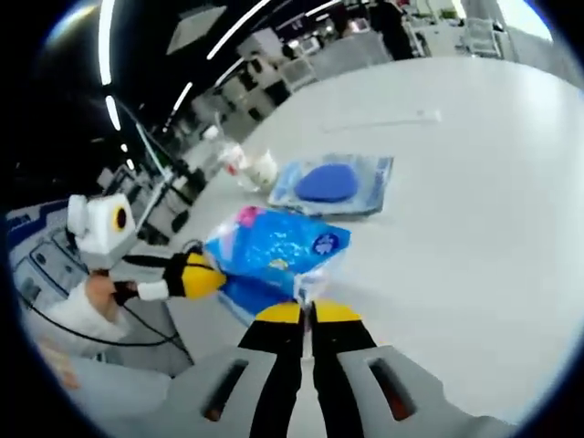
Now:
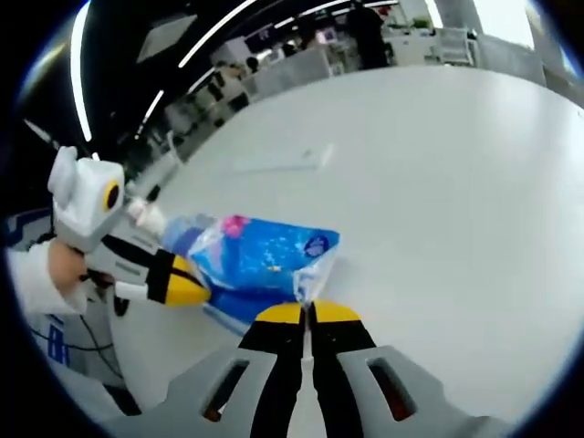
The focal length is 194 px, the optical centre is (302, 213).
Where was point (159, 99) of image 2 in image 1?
[187, 91]
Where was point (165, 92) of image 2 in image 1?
[194, 84]
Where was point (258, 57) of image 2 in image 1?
[290, 46]
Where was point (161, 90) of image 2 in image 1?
[190, 82]
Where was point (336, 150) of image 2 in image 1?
[438, 112]
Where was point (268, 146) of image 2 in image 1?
[368, 109]
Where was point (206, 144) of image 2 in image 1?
[270, 118]
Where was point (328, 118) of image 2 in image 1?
[414, 92]
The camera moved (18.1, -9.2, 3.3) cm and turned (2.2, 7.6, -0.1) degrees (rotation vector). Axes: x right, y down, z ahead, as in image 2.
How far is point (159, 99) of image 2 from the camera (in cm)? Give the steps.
Same point in image 1: (187, 91)
Lens distortion: too large to triangulate
Depth by eye ≈ 280.2 cm
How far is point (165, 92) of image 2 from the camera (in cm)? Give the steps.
Same point in image 1: (194, 84)
Lens distortion: too large to triangulate
Depth by eye ≈ 279.7 cm
